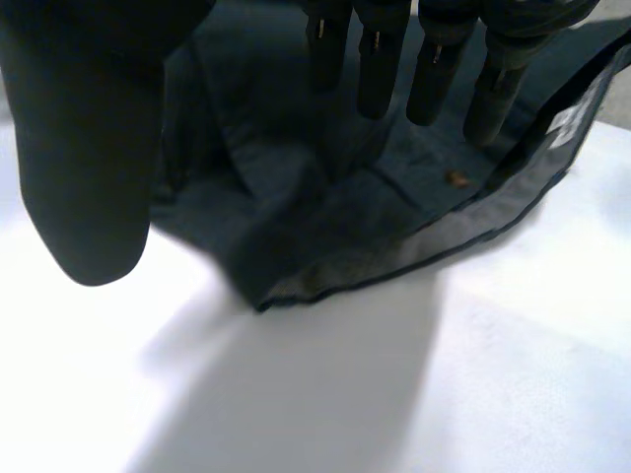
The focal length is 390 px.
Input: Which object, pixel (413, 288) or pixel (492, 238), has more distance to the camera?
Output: pixel (492, 238)
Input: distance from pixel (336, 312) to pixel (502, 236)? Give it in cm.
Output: about 17.5cm
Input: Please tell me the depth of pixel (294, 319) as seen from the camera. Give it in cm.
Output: about 25.3cm
